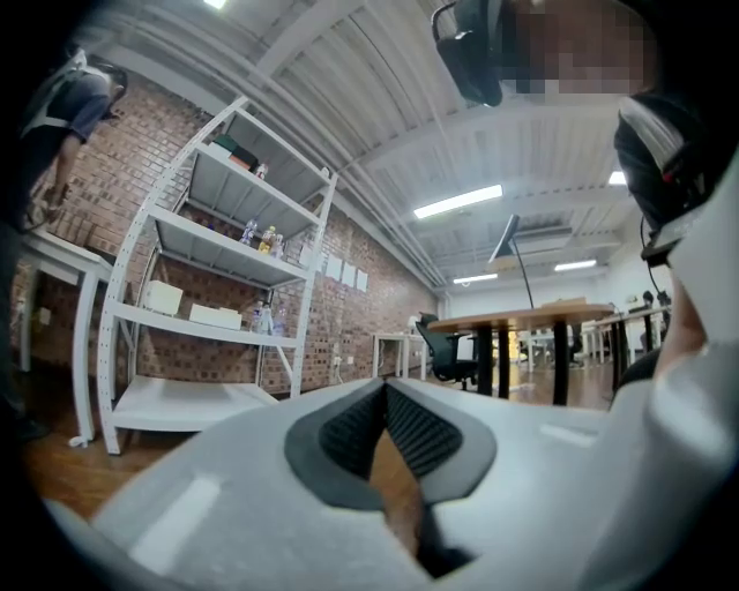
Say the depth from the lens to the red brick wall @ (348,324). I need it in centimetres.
209cm
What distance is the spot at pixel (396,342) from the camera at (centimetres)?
293cm
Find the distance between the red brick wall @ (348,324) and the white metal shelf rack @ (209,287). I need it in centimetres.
147cm
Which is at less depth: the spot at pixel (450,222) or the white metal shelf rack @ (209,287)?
the white metal shelf rack @ (209,287)
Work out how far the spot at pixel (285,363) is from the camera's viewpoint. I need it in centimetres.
99cm
